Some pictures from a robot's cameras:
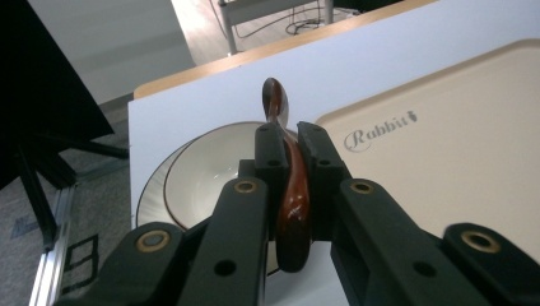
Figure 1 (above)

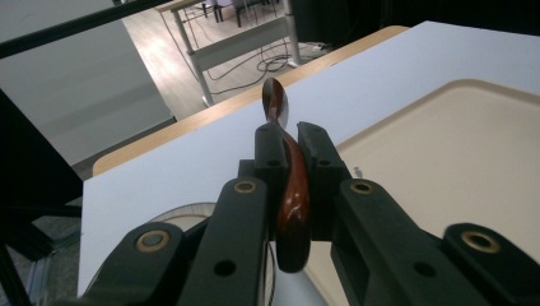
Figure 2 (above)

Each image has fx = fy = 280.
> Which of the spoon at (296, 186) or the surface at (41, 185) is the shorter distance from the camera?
the spoon at (296, 186)
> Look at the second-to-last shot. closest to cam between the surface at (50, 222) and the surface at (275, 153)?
the surface at (275, 153)
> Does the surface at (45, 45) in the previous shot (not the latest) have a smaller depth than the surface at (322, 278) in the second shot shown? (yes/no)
no
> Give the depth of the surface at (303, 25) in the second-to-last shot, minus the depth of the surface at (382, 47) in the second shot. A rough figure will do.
187 cm
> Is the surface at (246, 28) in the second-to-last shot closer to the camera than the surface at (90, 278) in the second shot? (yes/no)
no
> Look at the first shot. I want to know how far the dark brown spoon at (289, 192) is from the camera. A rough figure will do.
8 cm
